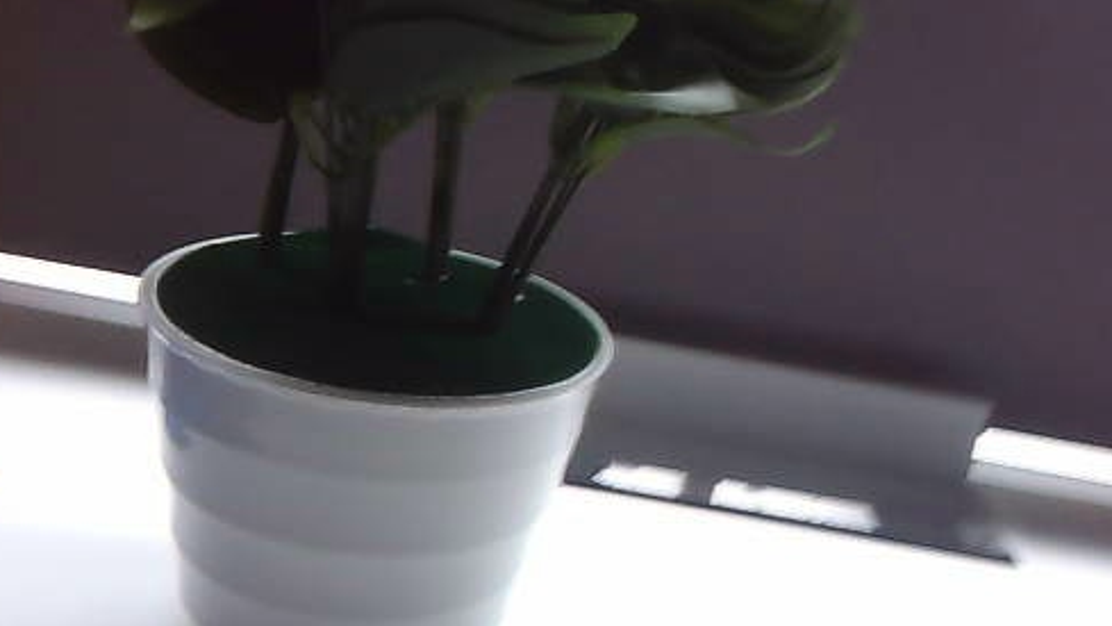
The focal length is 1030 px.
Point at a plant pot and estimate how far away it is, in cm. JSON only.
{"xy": [353, 524], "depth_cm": 31.5}
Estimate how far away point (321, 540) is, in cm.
31.8
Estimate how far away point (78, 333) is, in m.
0.62
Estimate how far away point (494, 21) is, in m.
0.24
